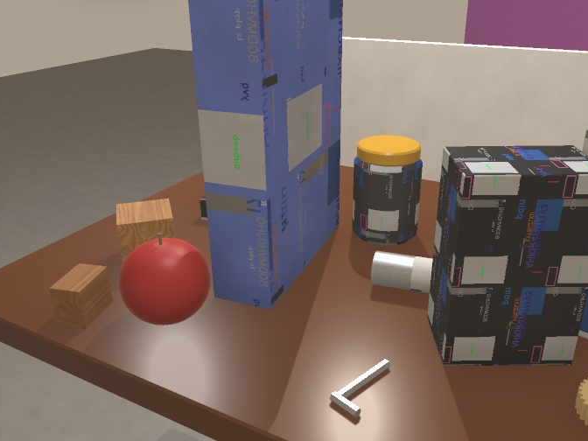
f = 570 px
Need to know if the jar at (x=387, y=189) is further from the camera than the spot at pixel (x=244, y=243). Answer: Yes.
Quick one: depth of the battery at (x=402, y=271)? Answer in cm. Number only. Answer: 53.3
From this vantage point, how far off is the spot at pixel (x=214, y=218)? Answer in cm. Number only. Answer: 50.6
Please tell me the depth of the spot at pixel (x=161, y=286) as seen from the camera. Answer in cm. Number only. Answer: 46.5
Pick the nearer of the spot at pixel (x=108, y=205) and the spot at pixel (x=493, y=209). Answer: spot at pixel (x=493, y=209)
